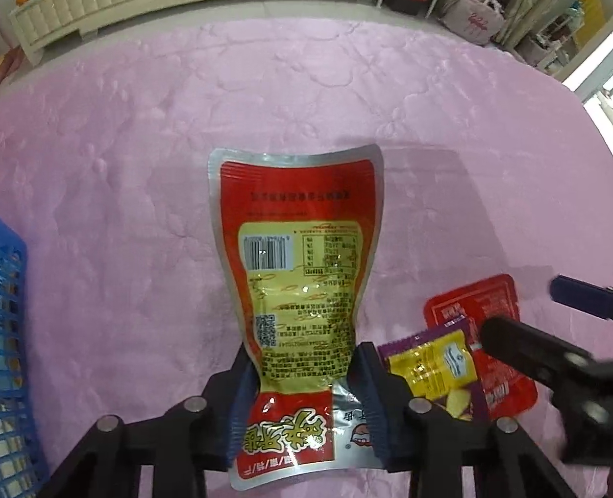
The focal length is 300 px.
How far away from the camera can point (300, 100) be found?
0.614ft

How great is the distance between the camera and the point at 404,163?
178 mm

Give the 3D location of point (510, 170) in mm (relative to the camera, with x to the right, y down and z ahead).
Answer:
(163, -66, 196)

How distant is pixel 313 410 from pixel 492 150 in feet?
0.742

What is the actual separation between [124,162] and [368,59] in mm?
205

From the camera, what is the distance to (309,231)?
0.107m

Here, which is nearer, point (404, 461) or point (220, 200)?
point (404, 461)

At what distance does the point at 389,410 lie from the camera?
0.074 m

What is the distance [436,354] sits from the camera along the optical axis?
5.46 inches

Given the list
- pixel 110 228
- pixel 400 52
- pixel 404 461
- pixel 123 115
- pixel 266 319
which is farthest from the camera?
pixel 400 52

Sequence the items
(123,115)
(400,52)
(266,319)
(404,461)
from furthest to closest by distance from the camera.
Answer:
(400,52) → (123,115) → (266,319) → (404,461)

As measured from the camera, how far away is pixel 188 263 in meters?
0.140

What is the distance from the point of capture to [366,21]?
0.245 meters

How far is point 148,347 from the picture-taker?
4.83 inches

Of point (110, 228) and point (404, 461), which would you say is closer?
point (404, 461)

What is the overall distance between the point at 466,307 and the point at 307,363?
10.1cm

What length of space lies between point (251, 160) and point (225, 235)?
2.9cm

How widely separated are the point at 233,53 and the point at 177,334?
21.0 cm

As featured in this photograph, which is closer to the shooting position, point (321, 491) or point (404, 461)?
point (404, 461)

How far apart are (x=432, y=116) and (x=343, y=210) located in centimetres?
15.3

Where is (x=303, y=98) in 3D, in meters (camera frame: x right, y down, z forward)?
(-0.002, -0.103, 0.188)

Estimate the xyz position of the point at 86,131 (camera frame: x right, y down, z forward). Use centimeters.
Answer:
(-15.7, -8.8, 16.1)

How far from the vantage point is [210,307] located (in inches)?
5.27
